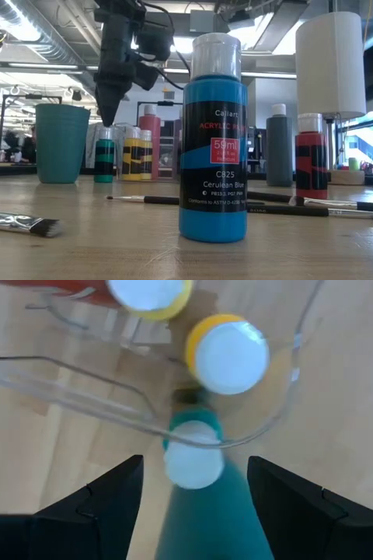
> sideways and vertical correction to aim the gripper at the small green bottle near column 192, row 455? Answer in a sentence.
Slide 0.001 m to the left and 0.003 m up.
